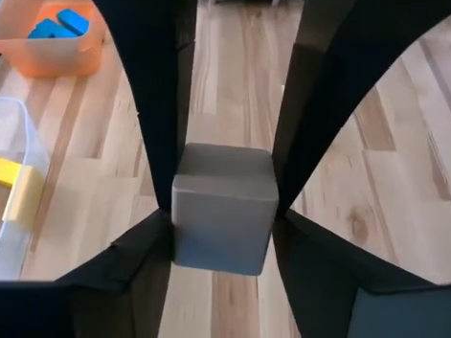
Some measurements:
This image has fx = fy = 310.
* **sensor-to-plain light-wood cube distance (millimetres):** 91
* **the plain light-wood cube width, estimated (millimetres):** 30
* **the plain light-wood cube real-world length (millimetres):** 42
